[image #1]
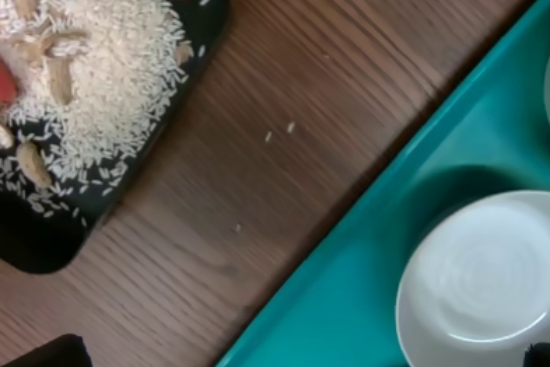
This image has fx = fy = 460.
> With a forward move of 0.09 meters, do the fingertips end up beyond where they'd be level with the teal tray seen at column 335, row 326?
no
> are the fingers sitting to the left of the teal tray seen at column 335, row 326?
yes
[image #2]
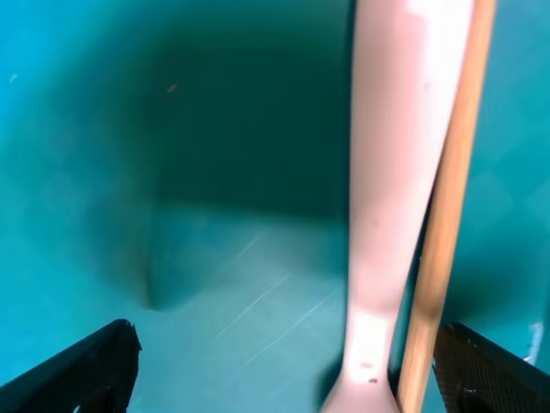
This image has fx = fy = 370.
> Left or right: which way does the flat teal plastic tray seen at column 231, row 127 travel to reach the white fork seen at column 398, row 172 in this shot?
right
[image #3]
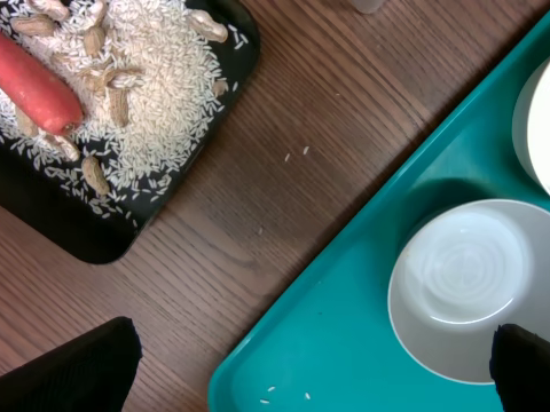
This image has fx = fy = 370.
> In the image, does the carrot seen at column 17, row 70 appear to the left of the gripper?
yes
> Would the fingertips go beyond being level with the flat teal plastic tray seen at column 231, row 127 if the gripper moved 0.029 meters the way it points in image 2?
yes
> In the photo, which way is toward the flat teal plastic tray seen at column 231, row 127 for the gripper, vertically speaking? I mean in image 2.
up
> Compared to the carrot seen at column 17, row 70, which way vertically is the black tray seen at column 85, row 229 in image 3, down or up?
down
